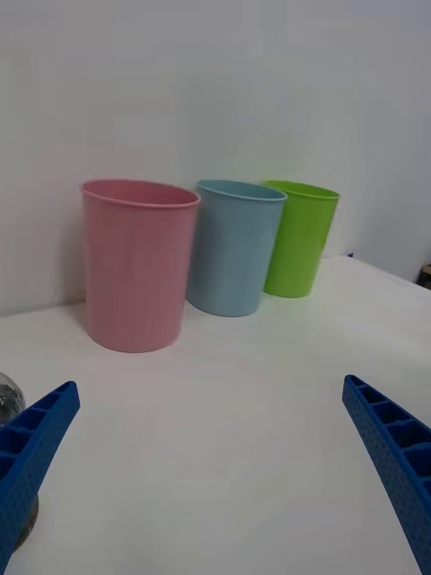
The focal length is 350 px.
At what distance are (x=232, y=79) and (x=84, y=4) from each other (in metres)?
0.258

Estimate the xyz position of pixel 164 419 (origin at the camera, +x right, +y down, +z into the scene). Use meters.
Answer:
(-0.057, 0.151, 0.410)

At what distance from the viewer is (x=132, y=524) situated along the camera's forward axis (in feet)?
0.966

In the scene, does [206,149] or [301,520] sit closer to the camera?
[301,520]

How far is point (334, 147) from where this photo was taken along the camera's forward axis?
845 mm

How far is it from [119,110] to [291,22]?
1.221ft

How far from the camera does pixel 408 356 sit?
1.956ft

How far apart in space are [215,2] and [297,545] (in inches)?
28.38

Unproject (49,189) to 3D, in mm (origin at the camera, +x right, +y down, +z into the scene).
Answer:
(-247, -151, 528)

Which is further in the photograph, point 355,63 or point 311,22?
point 355,63

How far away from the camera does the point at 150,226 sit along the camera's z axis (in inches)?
17.38

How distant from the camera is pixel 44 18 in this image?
44.2 centimetres

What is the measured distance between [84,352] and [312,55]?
702 millimetres

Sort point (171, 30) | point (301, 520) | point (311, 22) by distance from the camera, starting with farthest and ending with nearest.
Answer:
point (311, 22) → point (171, 30) → point (301, 520)

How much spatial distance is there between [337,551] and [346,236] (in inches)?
34.59

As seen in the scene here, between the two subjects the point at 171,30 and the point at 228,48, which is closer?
the point at 171,30

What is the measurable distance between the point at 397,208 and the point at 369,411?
1.184m

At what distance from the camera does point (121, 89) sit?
1.724 feet

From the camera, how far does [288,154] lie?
0.769 metres

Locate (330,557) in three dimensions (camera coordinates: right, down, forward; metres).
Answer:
(0.096, 0.221, 0.288)

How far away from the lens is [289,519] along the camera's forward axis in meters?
0.313

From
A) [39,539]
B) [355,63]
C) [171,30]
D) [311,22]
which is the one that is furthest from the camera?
[355,63]

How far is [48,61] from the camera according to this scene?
462 mm
